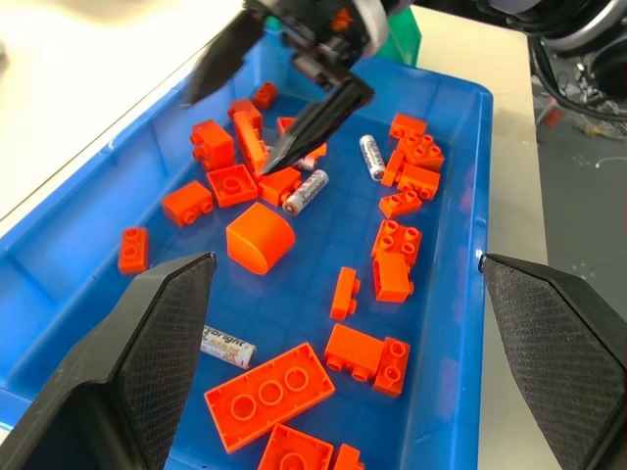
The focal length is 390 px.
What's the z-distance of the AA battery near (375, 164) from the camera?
306 mm
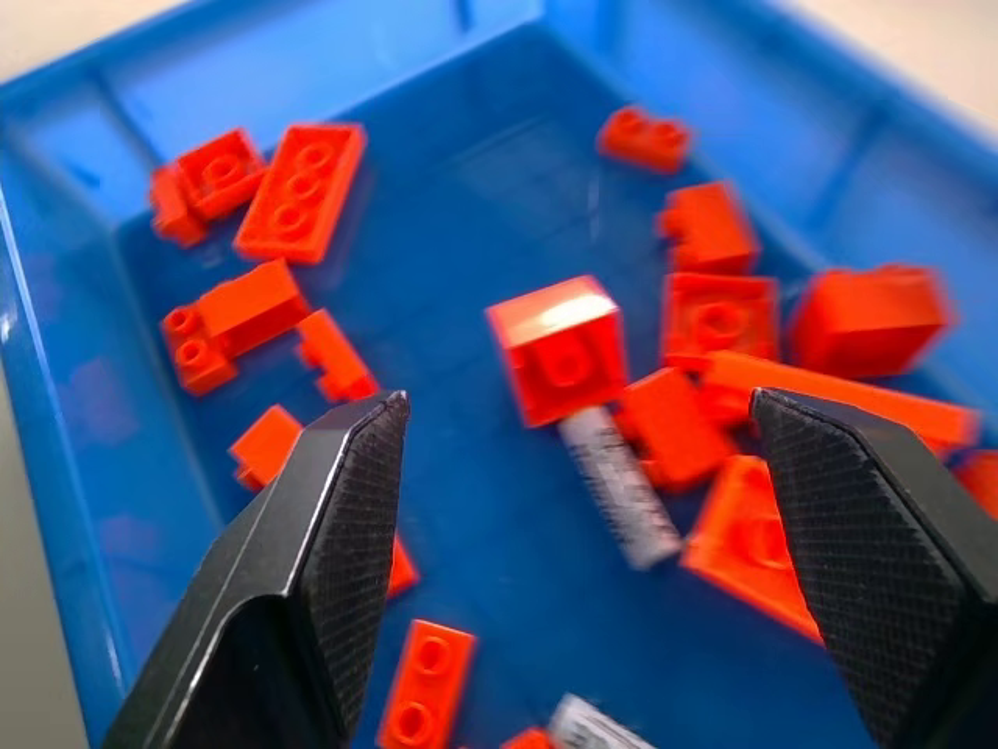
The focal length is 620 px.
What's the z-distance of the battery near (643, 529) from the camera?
151 mm
